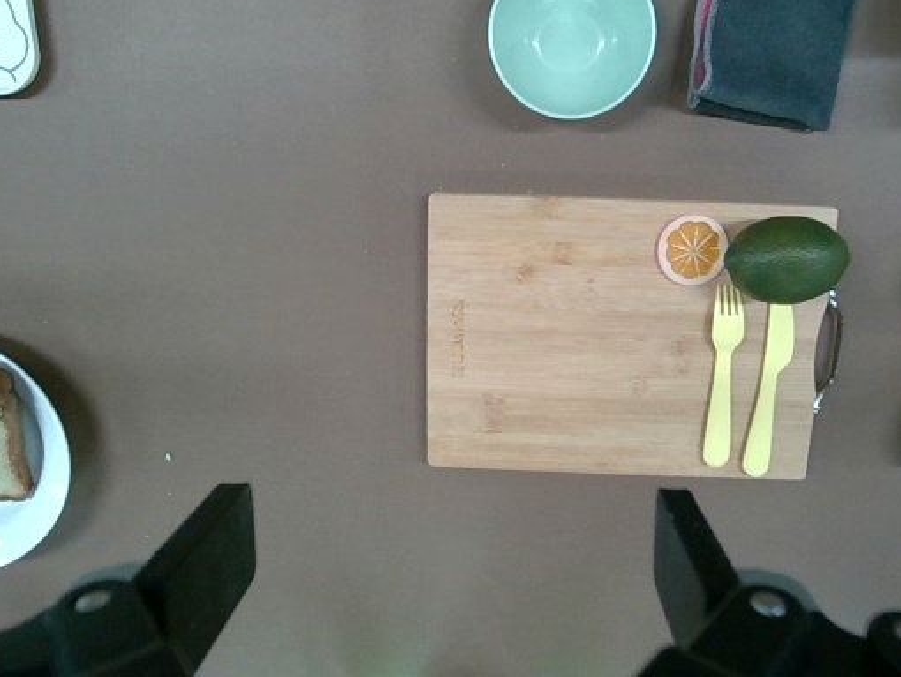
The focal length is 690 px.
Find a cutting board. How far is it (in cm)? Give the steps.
Pixel: (626, 333)
Edge pixels: (623, 474), (632, 200)
Apparent size = √((632 − 623)² + (474 − 200)²) = 274 px
Real size ≈ 23.7 cm
Depth = focal length × real size ÷ apparent size = 690 × 23.7 ÷ 274 = 59.7 cm
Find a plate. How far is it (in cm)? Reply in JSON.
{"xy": [16, 518], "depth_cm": 61.0}
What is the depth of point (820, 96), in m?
0.52
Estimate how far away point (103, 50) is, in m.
0.55
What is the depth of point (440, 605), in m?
0.64
